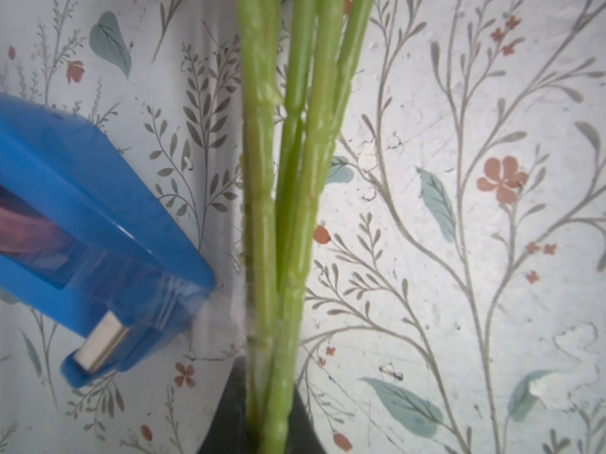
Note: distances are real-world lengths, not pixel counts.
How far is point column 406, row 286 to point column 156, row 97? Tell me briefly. 133 millimetres or so.
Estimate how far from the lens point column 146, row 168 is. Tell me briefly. I'd estimate 110 millimetres.
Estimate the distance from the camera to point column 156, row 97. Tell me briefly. Maybe 108 millimetres.
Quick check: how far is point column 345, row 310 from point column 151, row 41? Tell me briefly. approx 142 millimetres
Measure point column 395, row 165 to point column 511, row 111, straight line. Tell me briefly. Looks like 41 millimetres.
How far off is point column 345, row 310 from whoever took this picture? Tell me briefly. It's 113 millimetres away.
